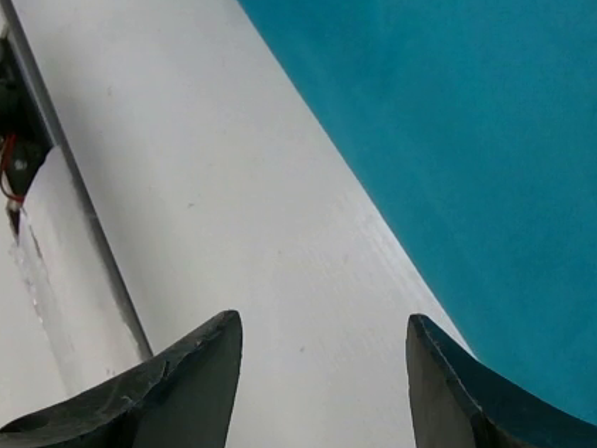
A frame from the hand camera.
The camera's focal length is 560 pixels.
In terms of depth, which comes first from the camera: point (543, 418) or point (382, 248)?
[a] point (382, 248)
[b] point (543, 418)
b
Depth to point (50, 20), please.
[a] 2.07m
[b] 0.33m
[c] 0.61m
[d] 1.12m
c
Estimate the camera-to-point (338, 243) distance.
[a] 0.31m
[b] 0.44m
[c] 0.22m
a
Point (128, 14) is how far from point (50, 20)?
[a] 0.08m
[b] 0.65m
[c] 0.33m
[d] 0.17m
d
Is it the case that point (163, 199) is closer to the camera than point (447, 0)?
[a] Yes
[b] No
b
